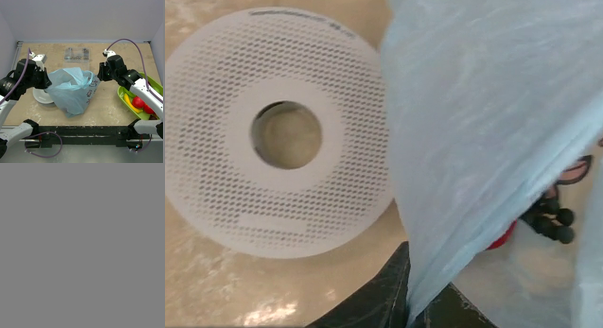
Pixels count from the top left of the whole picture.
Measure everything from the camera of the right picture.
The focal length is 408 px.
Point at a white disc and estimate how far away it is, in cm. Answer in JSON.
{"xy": [194, 171], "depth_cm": 30.6}
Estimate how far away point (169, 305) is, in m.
0.367
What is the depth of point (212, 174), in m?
0.310
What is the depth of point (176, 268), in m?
0.367
